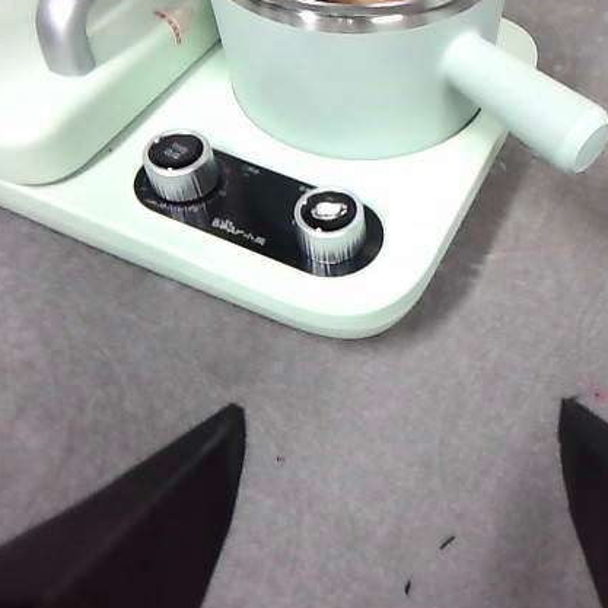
To move the knob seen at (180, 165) onto the spot of the lid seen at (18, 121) by the shortest path, which way does it go in the image, left or right?
[1] right [2] left
-> 2
Were this image turned on its side clockwise, would the knob be shown below or above the lid?
[1] below [2] above
-> 1
